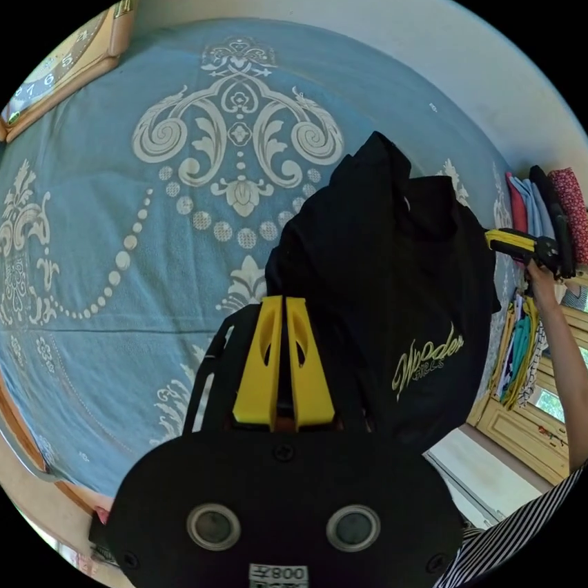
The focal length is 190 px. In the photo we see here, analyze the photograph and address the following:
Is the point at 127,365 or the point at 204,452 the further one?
the point at 127,365

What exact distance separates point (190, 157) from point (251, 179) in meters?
0.069

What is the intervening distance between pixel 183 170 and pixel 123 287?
5.05 inches

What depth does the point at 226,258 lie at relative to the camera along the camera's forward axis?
0.172 m

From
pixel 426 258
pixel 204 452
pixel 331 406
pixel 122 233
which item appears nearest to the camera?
pixel 204 452

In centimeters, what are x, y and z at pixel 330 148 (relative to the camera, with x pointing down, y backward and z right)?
(-16.8, -18.6, 4.3)

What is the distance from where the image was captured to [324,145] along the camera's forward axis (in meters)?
0.184

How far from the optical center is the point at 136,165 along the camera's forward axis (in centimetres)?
13.0

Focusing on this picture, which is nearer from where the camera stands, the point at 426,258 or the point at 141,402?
the point at 141,402

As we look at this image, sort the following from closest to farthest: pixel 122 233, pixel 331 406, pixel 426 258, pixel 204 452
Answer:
1. pixel 204 452
2. pixel 331 406
3. pixel 122 233
4. pixel 426 258

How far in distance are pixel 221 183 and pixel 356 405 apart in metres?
0.200

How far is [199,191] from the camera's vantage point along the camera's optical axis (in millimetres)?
156

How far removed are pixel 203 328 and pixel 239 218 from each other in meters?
0.111

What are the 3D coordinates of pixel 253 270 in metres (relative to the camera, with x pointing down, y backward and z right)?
(-0.023, -0.180, -0.038)

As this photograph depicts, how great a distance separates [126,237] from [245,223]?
0.120 meters

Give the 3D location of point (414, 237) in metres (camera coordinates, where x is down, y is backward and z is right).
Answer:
(-0.079, -0.229, 0.164)

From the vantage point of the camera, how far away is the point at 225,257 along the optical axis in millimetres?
172

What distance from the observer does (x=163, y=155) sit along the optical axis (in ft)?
0.452

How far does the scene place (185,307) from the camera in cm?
16.6

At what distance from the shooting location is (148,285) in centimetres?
15.3

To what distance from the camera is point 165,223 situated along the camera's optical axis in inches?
5.94

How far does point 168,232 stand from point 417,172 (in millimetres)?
331

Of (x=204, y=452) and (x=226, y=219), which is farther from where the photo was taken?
(x=226, y=219)
